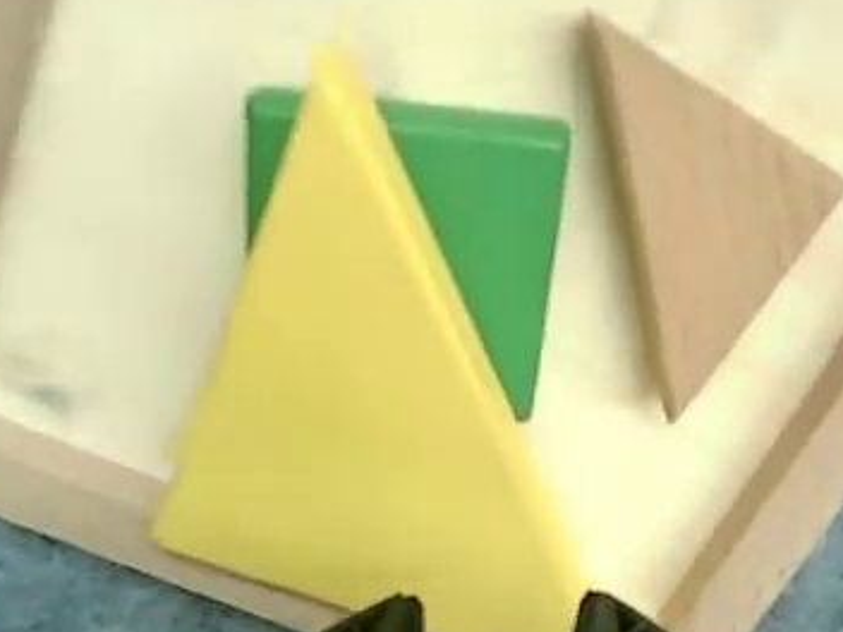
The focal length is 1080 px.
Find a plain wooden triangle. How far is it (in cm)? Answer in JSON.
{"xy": [729, 199], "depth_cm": 12.2}
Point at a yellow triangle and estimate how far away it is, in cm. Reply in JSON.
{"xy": [355, 468], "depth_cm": 13.6}
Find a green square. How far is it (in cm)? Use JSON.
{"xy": [489, 168], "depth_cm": 11.9}
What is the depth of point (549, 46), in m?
0.12
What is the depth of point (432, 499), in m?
0.14
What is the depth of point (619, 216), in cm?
13.0
